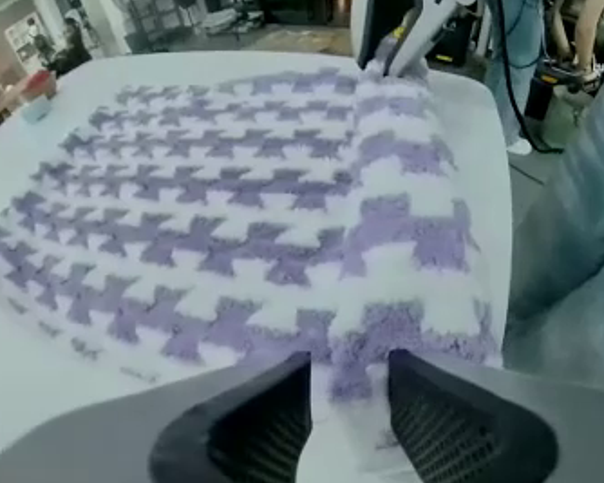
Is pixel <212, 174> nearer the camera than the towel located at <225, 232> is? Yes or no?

No.

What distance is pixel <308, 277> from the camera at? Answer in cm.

17.8

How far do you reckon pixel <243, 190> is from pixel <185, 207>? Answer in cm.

5.2

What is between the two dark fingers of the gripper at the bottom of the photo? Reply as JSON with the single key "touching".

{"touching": "edge of the patterned cloth"}

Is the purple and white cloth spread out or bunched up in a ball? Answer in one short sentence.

The cloth is spread out.

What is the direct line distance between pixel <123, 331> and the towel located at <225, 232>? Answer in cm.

10.2

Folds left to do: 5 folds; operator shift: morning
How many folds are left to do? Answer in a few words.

5 folds

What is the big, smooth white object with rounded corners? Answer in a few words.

A white table

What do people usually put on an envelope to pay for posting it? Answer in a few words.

A postage stamp

